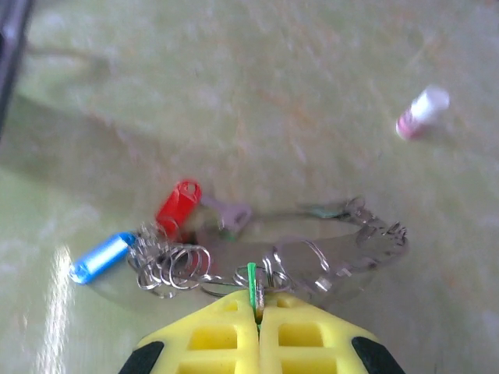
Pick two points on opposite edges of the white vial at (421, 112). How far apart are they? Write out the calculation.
Actual size ≈ 3.1 cm
Edge pixels: (411, 104), (434, 123)
Size in pixels = √((434 − 411)² + (123 − 104)²) = 30 px
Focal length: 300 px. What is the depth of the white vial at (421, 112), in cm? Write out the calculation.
Depth = focal length × actual size ÷ size in pixels = 300 × 3.1 ÷ 30 = 31.0 cm
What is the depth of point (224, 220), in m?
0.258
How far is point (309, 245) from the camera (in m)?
0.258
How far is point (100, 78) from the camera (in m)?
0.311
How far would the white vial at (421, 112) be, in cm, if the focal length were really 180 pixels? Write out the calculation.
Depth = focal length × actual size ÷ size in pixels = 180 × 3.1 ÷ 30 = 18.6 cm
